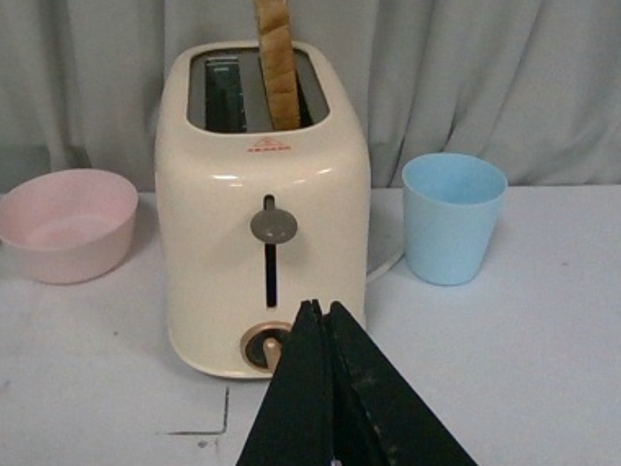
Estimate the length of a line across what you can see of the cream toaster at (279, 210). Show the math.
Actual size ≈ 12.0 cm
Endpoints: (159, 210), (368, 210)
Size in pixels = 368 - 159 = 209 px
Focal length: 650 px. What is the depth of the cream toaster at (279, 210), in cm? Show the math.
Depth = focal length * actual size / size in pixels = 650 * 12.0 / 209 = 37.3 cm
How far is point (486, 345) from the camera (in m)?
0.45
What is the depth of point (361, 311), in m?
0.42
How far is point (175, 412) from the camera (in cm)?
40.0
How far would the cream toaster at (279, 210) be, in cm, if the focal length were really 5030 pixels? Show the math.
Depth = focal length * actual size / size in pixels = 5030 * 12.0 / 209 = 288.8 cm
